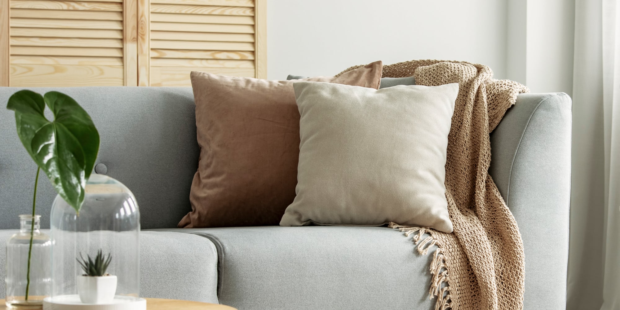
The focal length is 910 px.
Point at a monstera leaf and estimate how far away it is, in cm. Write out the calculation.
Position in the image: (57, 140)
Edges: (30, 90), (82, 202)
Span in pixels = √((82 - 30)² + (202 - 90)²) = 123 px
Real span ≈ 24.1 cm
Depth = focal length × real span / span in pixels = 910 × 24.1 / 123 = 178.3 cm
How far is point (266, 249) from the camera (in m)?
2.668
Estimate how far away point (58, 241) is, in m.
1.970
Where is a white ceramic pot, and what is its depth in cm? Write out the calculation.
Position in the image: (96, 289)
Edges: (77, 289), (115, 289)
Span in pixels = 115 - 77 = 38 px
Real span ≈ 7.8 cm
Depth = focal length × real span / span in pixels = 910 × 7.8 / 38 = 186.8 cm
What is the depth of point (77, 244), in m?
1.952
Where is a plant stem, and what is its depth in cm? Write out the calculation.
Position in the image: (31, 233)
Edges: (25, 299), (37, 166)
Span in pixels = √((37 - 25)² + (299 - 166)²) = 134 px
Real span ≈ 27.8 cm
Depth = focal length × real span / span in pixels = 910 × 27.8 / 134 = 188.8 cm
